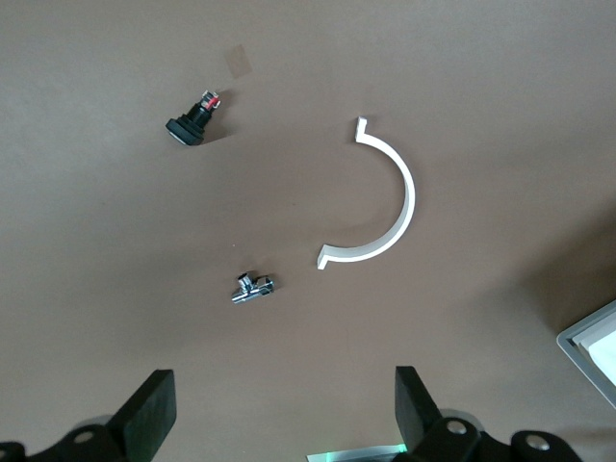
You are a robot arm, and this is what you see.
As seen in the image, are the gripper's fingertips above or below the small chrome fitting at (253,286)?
below
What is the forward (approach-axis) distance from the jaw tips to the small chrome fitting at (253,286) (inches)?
13.4
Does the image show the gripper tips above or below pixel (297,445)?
above
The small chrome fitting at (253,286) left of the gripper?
yes
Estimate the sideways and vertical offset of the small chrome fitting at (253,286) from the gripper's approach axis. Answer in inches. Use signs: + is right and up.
-2.7, -1.5
